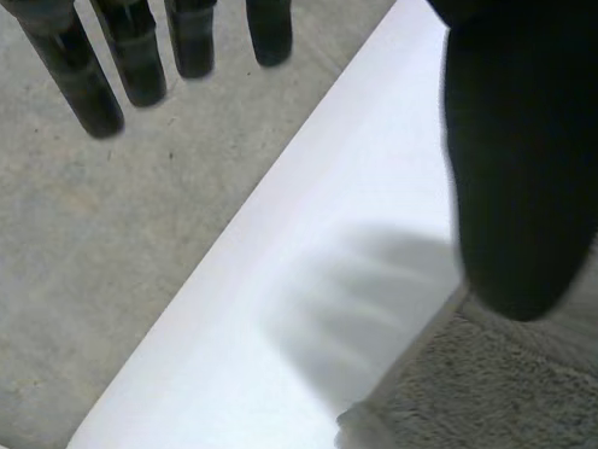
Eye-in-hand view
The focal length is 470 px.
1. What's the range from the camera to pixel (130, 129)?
Approximately 50.5 cm.
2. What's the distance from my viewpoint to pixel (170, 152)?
Approximately 52.4 cm.
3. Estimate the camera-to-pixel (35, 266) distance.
Approximately 48.5 cm.
